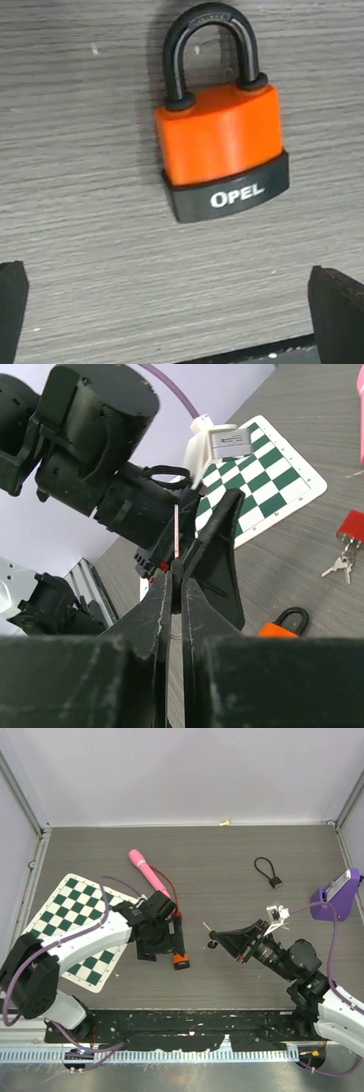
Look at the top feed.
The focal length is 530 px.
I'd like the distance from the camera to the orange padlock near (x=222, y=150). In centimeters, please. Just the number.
17.9
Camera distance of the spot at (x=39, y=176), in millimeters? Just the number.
188
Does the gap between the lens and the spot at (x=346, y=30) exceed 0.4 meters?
no
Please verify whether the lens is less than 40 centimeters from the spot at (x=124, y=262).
yes
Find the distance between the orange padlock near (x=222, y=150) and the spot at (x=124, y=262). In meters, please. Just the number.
0.075
